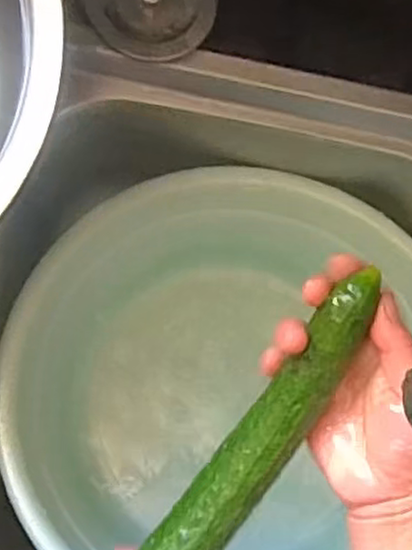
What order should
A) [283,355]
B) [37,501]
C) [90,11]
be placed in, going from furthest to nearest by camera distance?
[37,501], [90,11], [283,355]

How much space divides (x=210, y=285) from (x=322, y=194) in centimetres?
12.7

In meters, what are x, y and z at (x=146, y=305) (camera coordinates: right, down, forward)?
(-0.053, 0.028, 0.598)

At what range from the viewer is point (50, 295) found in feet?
1.698

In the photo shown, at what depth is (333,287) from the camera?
0.345 m

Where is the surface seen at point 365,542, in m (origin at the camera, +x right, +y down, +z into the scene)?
(0.085, 0.143, 0.344)

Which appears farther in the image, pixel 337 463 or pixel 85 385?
pixel 85 385

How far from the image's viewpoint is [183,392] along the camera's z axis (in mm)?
614

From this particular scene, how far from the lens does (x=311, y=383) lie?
1.131ft

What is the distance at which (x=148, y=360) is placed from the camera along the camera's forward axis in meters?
0.604

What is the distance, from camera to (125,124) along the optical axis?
19.98 inches

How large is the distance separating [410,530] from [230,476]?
0.098 meters

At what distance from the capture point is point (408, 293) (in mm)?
576

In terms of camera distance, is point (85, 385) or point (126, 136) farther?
point (85, 385)

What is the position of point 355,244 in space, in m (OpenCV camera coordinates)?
(0.129, -0.025, 0.584)

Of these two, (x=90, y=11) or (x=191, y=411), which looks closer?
(x=90, y=11)

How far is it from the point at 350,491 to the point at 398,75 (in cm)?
31.3

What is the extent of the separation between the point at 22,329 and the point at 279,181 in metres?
0.241

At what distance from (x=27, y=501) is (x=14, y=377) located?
9.1 cm

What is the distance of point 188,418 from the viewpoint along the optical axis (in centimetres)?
61.4

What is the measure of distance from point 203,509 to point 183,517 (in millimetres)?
12

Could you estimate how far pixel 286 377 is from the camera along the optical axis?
35.1 centimetres

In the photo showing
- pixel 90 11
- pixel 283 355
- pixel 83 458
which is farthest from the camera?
pixel 83 458
